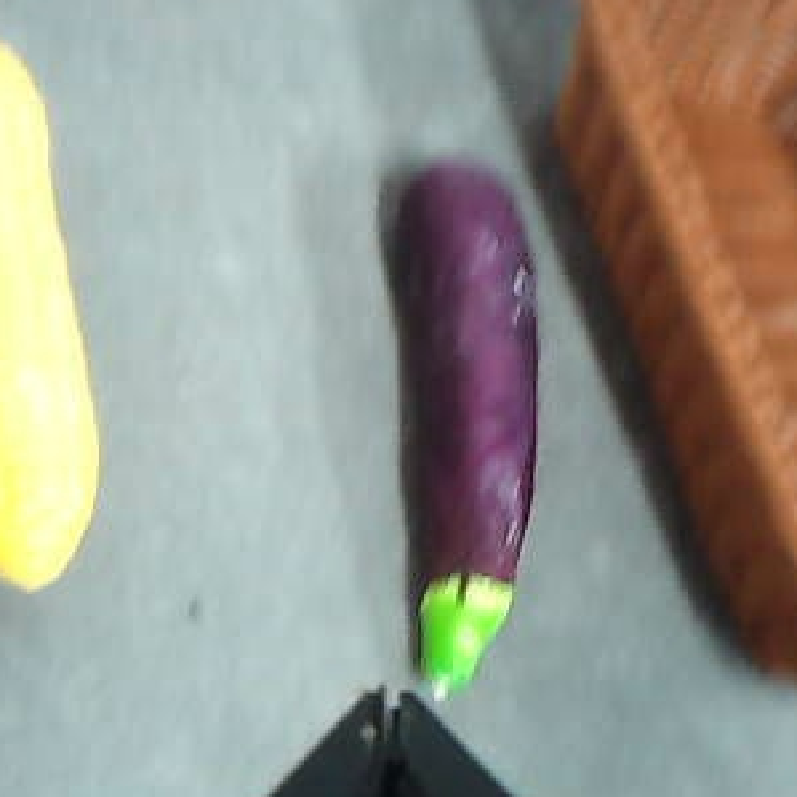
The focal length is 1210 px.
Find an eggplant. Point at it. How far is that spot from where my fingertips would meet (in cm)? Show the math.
Where the fingertips would meet: at (387, 733), depth ~ 13.3 cm
Eggplant: at (467, 395), depth ~ 34.7 cm
Forward = object depth - fingertip depth = 34.7 - 13.3 = 21.4 cm
Right of the fingertips ~ 2.3 cm
Down from the fingertips ~ -5.4 cm
Total distance = sqrt(forward**2 + right**2 + down**2) = sqrt(21.4**2 + 2.3**2 + (-5.4)**2) = 22.2 cm
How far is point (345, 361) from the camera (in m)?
0.363
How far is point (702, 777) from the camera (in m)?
0.387
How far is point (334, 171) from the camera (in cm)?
38.6
